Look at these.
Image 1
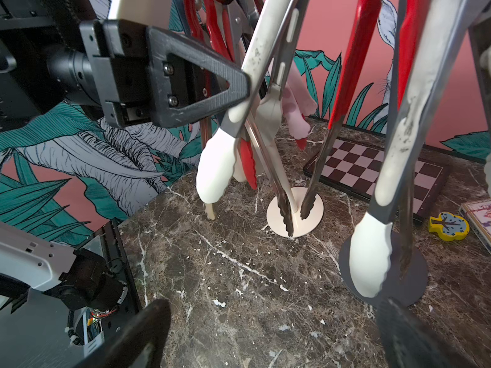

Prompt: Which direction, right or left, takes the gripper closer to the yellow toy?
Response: right

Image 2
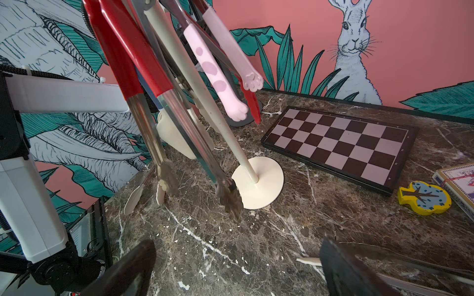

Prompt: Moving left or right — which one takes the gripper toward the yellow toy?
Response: right

